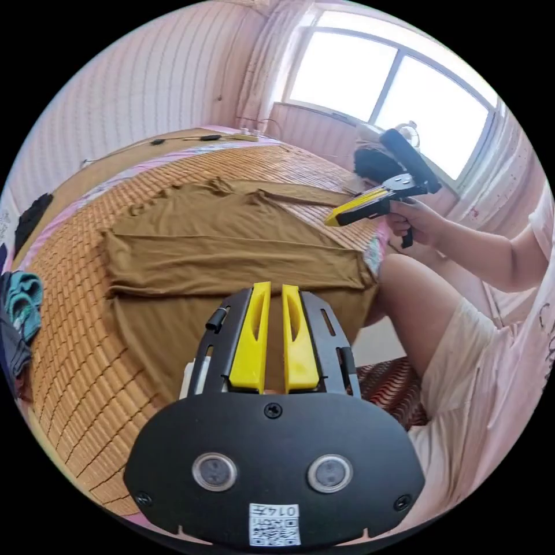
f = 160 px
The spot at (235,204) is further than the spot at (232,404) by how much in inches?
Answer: Just about 12.7 inches.
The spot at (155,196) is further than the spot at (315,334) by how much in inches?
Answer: Just about 10.3 inches.
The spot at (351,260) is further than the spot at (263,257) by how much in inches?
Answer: Just about 2.1 inches.
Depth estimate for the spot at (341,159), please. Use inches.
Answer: About 45.5 inches from the camera.
